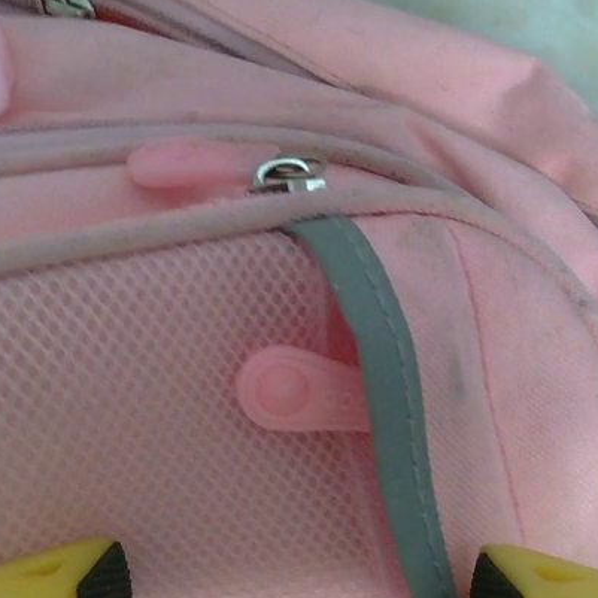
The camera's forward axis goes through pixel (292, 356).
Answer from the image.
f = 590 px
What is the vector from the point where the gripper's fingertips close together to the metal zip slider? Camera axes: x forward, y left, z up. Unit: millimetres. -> (15, 2, 68)
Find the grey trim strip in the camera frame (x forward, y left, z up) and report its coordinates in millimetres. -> (95, -14, -2)
